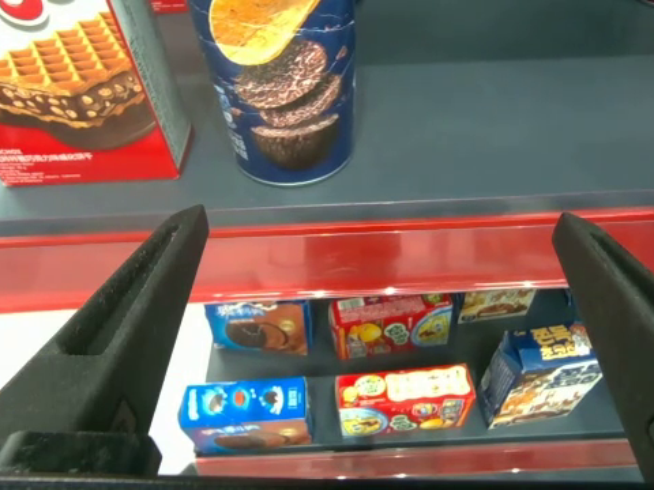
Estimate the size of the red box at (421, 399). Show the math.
Physical size ≈ 14.6 cm
Opposite edges: (338, 407), (474, 394)
Size in the image = √((474 - 338)² + (407 - 394)²) = 137 px
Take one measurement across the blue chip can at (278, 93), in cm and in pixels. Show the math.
Physical size ≈ 6.3 cm
Opposite edges: (217, 93), (353, 93)
Size in the image = 353 - 217 = 136 px
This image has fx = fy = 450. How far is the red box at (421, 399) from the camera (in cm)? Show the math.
Distance from the camera = focal length · physical size / size in the image = 450 · 14.6 / 137 = 48.0 cm
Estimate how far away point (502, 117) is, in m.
0.27
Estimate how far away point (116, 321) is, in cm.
8.6
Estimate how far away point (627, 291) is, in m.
0.10
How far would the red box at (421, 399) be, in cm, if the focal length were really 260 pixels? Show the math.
Distance from the camera = focal length · physical size / size in the image = 260 · 14.6 / 137 = 27.7 cm
